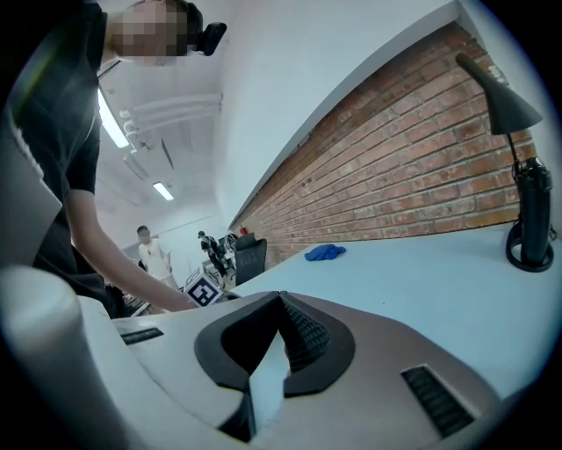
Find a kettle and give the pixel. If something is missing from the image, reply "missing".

missing

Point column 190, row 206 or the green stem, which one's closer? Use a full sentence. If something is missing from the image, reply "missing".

missing

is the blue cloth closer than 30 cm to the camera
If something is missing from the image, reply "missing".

No.

